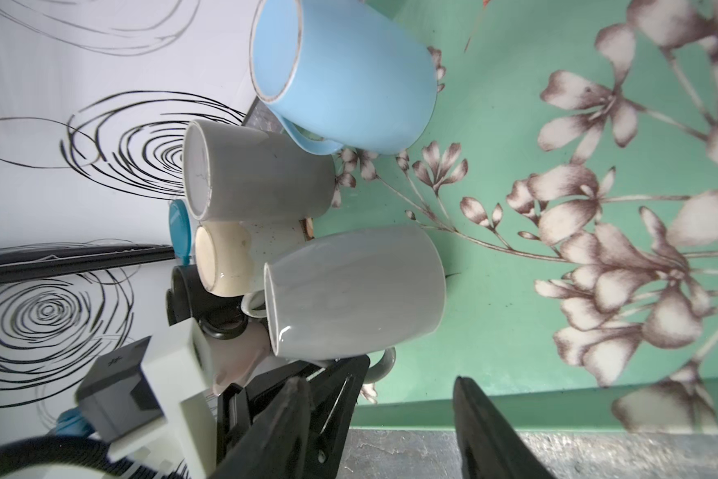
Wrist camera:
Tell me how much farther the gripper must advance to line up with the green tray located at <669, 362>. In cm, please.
Still 3.0 centimetres.
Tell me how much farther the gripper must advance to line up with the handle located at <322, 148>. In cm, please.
Still 15.3 centimetres.
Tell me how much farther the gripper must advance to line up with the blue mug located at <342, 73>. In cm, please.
Still 9.9 centimetres.
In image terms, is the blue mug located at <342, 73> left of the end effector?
yes
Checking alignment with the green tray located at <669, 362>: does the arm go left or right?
I'd say right.
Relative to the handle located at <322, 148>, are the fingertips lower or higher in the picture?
The fingertips are lower in the picture.
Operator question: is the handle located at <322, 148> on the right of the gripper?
no
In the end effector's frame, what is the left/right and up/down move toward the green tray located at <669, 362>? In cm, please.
It's 14.1 centimetres to the right and 2.4 centimetres down.
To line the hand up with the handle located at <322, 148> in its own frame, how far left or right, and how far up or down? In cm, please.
The sideways and vertical offset from the gripper's axis to the handle located at <322, 148> is 4.2 centimetres to the left and 4.8 centimetres up.
